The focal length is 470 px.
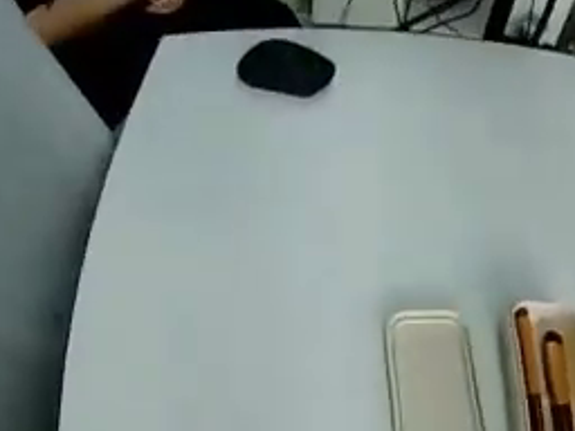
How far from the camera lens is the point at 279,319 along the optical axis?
30.4 cm

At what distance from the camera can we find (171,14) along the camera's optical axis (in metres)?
0.774

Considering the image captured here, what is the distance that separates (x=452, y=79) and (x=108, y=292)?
0.408 meters

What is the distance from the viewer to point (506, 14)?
0.737 metres

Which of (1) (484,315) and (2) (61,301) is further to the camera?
(2) (61,301)

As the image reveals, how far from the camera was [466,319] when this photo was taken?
11.72 inches

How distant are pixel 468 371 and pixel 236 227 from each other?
0.194m

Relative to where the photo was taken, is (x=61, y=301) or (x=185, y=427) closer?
(x=185, y=427)

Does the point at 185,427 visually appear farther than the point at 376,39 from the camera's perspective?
No

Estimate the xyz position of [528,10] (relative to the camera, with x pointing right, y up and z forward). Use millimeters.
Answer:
(1061, 1014, 1882)

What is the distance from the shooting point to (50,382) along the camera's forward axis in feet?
0.968

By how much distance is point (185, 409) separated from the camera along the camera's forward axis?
26.5 centimetres

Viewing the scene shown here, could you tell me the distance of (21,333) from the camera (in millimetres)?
308

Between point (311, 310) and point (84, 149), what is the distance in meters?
0.268

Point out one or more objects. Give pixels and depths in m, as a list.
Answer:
- cutlery case (560,409): 0.238 m
- white table (266,270): 0.330 m

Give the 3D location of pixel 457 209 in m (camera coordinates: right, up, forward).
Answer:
(0.135, 0.006, 0.364)

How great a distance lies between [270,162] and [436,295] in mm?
178

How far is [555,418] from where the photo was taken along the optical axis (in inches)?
9.25
